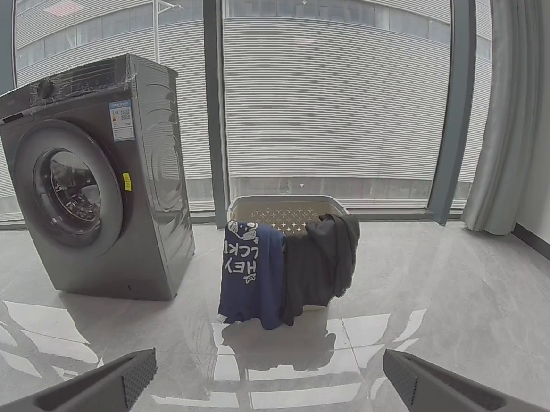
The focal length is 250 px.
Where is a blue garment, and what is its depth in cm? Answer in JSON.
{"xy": [251, 260], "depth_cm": 69.4}
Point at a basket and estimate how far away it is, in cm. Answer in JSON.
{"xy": [289, 213], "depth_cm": 93.4}
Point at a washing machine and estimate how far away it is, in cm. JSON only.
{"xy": [91, 137], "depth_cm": 57.0}
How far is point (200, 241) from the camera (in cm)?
132.6
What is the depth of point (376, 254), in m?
1.182
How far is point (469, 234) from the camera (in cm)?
136.1
